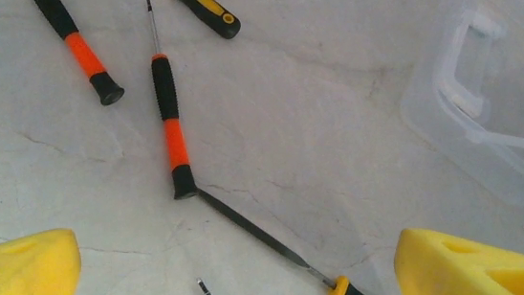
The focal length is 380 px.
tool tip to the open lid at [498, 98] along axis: 26.7 cm
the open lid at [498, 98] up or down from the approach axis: down
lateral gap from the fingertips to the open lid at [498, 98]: right 26.2 cm
